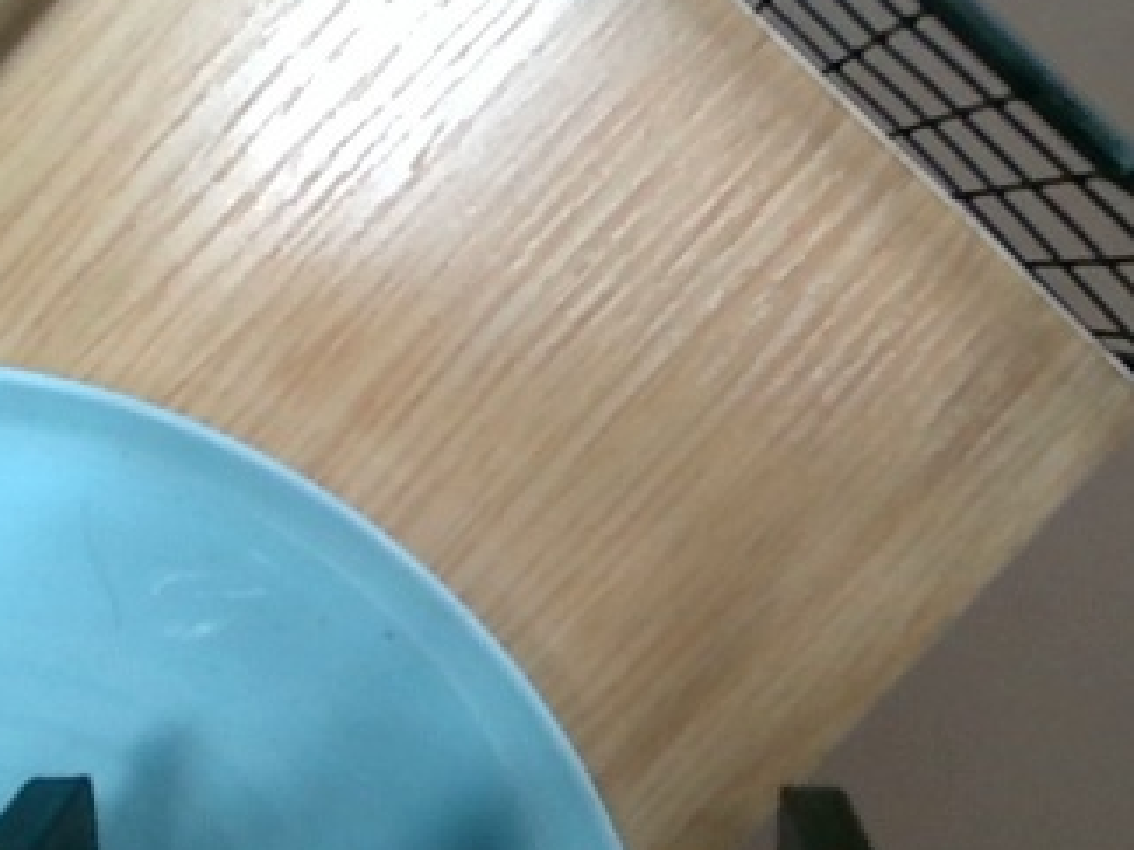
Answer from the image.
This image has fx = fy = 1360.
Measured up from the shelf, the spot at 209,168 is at 0 mm.
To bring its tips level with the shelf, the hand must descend 20 mm.
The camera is 178 mm above the shelf.
